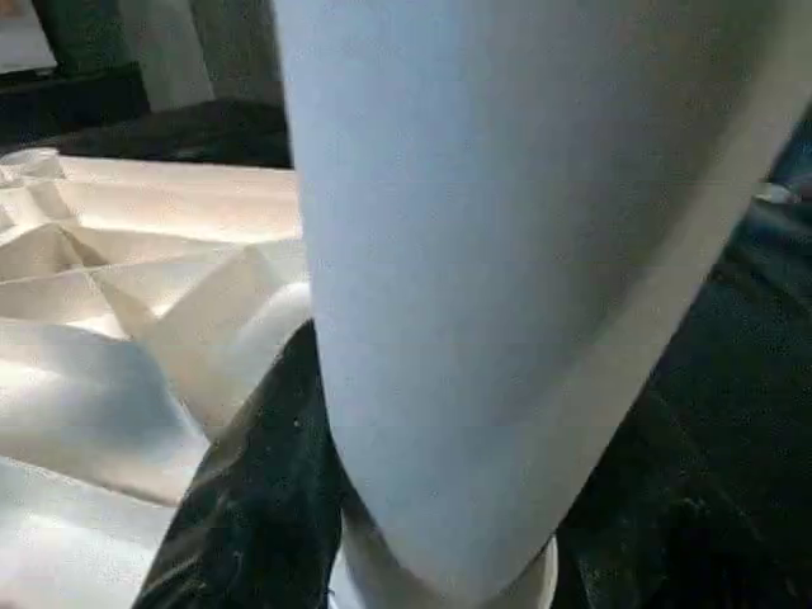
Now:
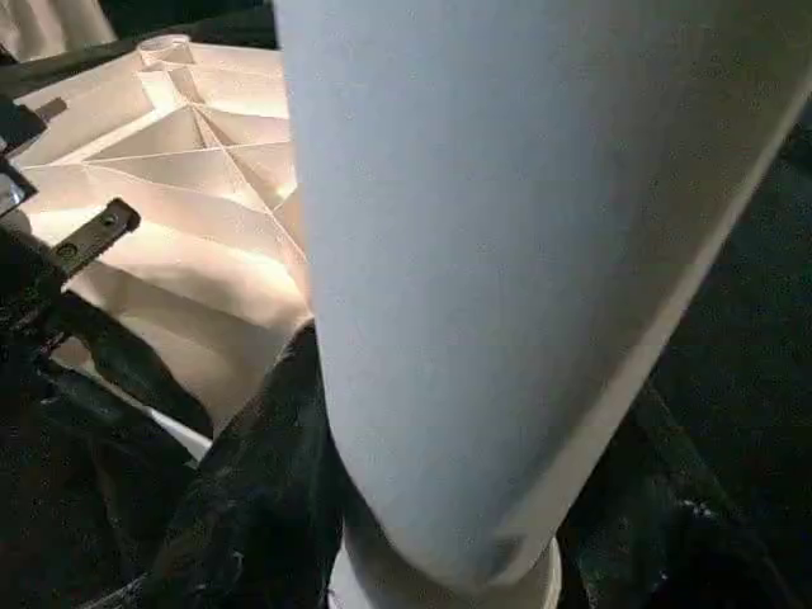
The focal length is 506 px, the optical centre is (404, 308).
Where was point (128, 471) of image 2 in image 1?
out of view
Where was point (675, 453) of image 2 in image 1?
on the gripper
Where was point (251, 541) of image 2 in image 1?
on the gripper
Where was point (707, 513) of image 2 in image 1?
on the gripper
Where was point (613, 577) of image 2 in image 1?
on the gripper
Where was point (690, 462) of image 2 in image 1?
on the gripper
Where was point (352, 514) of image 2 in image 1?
on the gripper
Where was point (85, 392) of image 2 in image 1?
out of view
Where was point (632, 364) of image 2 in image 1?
on the gripper
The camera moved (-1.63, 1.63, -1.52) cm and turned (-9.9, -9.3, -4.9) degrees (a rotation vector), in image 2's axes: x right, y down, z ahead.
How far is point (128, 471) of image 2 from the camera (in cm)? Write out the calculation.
Same point in image 1: out of view, so can't triangulate
Depth ≈ 19.7 cm
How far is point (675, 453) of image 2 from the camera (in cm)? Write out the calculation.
Same point in image 1: it moves with the camera, so can't triangulate
Depth ≈ 6.8 cm
